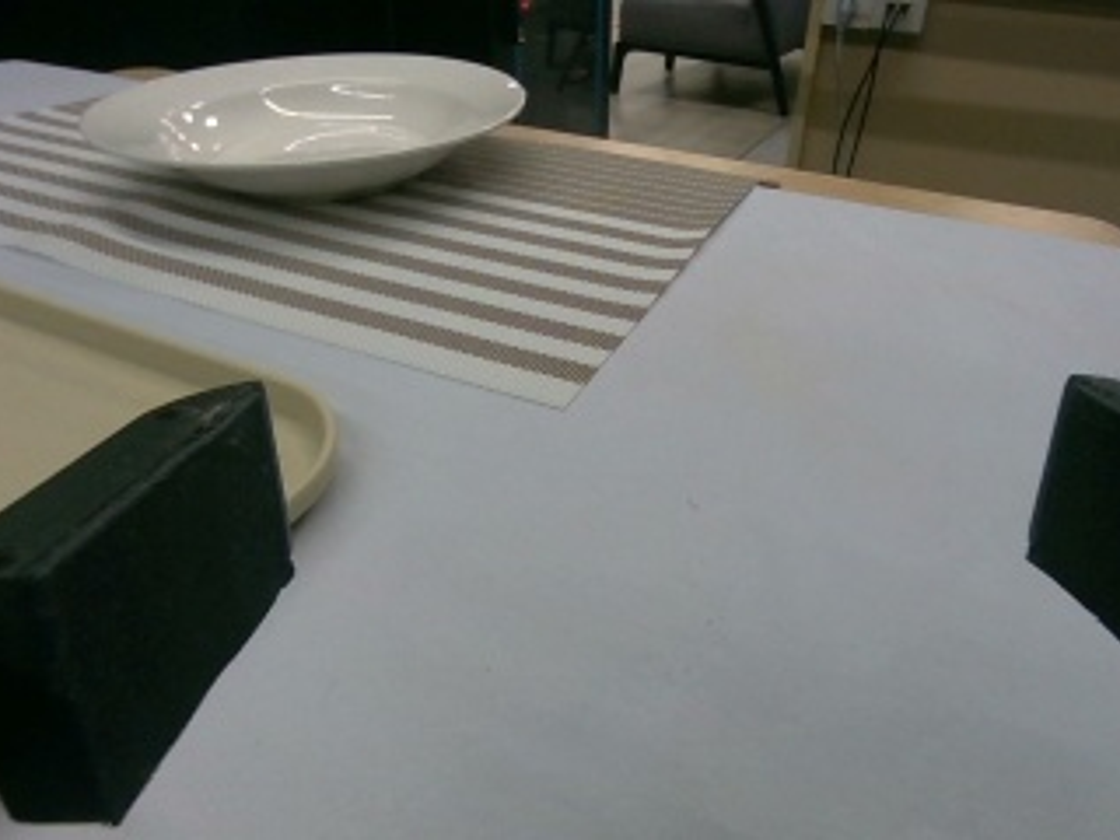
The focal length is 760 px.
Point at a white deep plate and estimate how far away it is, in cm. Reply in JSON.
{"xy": [323, 127], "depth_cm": 44.2}
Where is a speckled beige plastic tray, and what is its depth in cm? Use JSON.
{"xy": [5, 376], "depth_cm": 23.7}
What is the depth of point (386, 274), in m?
0.307
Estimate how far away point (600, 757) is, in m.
0.143
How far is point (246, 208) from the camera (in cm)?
36.0
